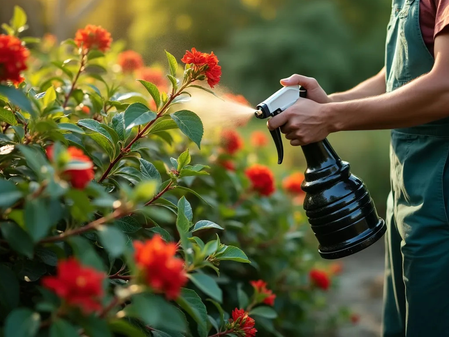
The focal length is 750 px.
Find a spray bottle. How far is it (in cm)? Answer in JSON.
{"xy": [328, 189], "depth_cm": 119.1}
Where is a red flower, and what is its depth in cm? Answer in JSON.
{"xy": [160, 266], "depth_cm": 76.7}
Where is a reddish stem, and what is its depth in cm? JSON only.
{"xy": [141, 133], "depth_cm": 105.2}
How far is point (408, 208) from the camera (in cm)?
122.1
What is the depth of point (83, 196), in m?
0.812
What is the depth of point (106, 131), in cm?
104.3
